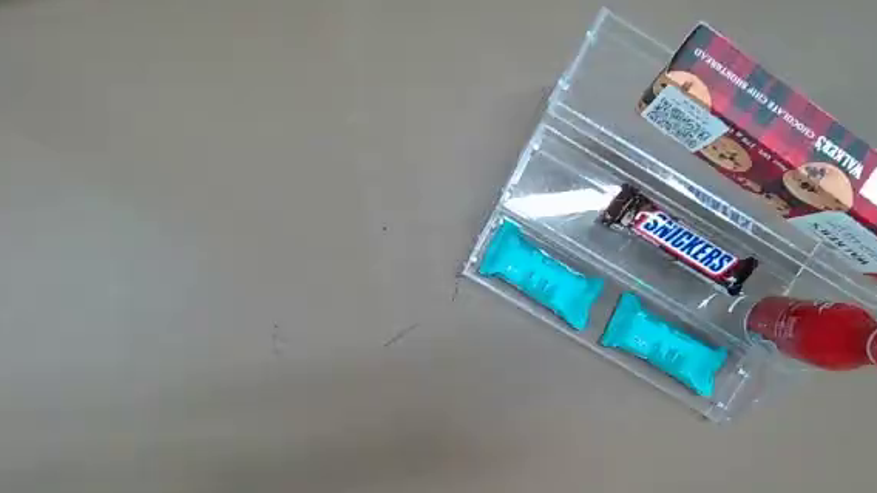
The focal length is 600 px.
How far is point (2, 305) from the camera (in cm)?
63.3
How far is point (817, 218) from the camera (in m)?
0.424
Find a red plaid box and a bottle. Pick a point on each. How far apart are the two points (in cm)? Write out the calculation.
Red plaid box: pixel (715, 101), depth ~ 37.9 cm
Bottle: pixel (828, 334), depth ~ 42.9 cm
Gap across the image ~ 18.0 cm
Depth gap = 42.9 - 37.9 = 5.0 cm
Total distance = sqrt(gap across the image**2 + depth gap**2) = sqrt(18.0**2 + 5.0**2) = 18.7 cm
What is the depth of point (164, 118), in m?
0.611
